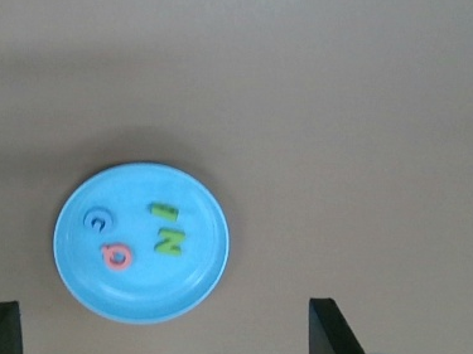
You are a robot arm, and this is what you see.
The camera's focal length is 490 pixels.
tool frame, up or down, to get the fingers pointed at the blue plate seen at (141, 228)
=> down
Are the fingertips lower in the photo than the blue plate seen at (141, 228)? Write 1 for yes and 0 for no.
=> 1
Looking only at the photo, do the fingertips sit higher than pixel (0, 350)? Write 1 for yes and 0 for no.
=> 1
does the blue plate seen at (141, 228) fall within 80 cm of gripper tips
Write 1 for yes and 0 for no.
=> 1
